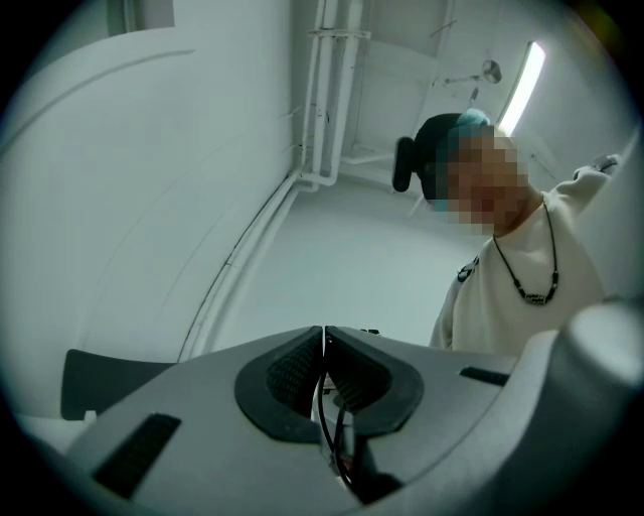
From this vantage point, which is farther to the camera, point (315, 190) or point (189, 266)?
point (315, 190)

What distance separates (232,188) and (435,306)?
1.86 meters

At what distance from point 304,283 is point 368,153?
1908mm

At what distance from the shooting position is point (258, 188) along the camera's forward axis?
3.459 ft

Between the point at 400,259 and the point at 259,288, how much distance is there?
1337mm

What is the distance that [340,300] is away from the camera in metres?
1.16

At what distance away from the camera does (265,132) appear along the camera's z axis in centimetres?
88.1

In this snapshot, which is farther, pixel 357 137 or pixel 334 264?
pixel 357 137

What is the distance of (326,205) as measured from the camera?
1732mm

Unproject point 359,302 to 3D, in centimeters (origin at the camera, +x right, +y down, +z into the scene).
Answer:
(29.2, 38.7, 116.3)

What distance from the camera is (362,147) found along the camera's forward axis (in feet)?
5.86

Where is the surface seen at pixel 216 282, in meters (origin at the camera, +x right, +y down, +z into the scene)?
(-0.647, 0.171, 0.804)

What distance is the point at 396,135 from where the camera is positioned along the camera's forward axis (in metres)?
1.56

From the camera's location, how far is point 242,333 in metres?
0.91

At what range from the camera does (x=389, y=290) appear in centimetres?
124.6

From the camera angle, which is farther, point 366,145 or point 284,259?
point 366,145

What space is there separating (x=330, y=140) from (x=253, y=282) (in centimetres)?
165.9

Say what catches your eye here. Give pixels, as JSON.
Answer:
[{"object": "bright strip light", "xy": [526, 81]}]
